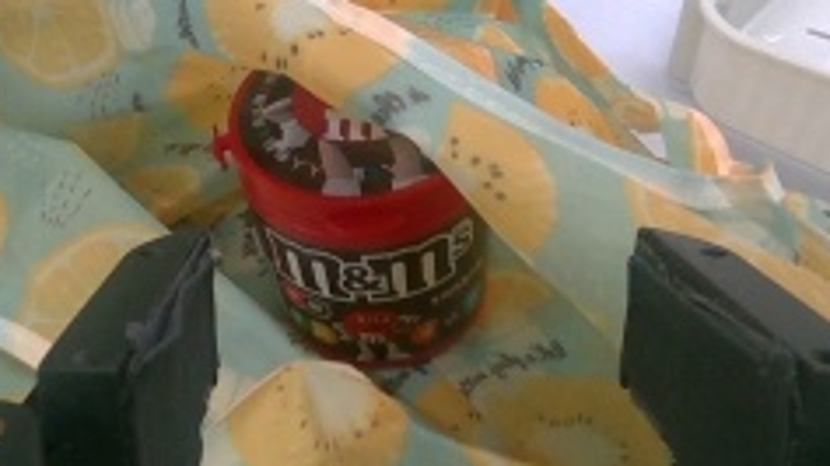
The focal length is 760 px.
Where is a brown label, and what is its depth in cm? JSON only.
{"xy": [376, 299], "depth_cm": 19.0}
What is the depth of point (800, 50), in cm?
28.4
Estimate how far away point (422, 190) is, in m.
0.17
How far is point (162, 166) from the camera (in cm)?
23.6
